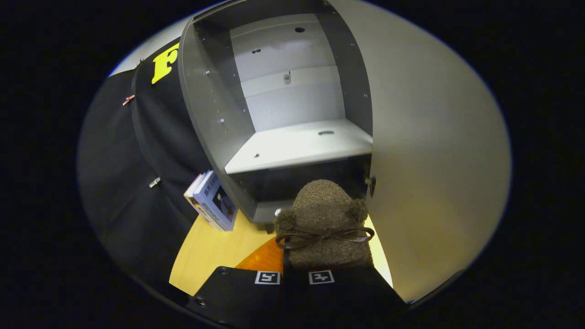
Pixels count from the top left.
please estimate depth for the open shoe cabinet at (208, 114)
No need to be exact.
It's 10 in away.
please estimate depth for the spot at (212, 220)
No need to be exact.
It's 18 in away.
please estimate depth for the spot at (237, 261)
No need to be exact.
It's 15 in away.
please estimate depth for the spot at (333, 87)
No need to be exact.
It's 16 in away.
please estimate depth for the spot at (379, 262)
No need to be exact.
It's 12 in away.
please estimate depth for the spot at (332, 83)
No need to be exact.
It's 16 in away.
